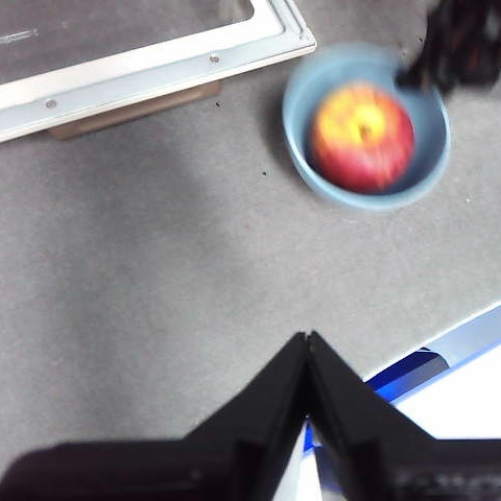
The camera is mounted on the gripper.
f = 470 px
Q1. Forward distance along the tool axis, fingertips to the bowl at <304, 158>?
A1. 277 mm.

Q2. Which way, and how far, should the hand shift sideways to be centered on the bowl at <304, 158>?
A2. Left by 3 mm.

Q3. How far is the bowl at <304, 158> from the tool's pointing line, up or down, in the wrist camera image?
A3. Up by 8 mm.

